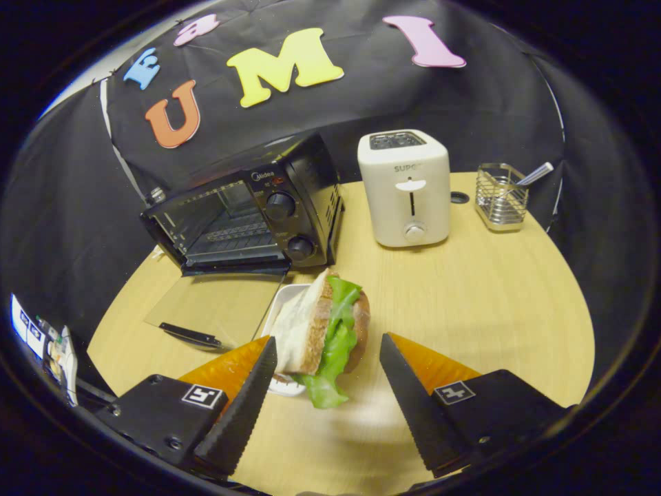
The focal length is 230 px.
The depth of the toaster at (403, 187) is 0.264m.
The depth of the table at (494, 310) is 0.209m.
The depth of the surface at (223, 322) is 0.312m.
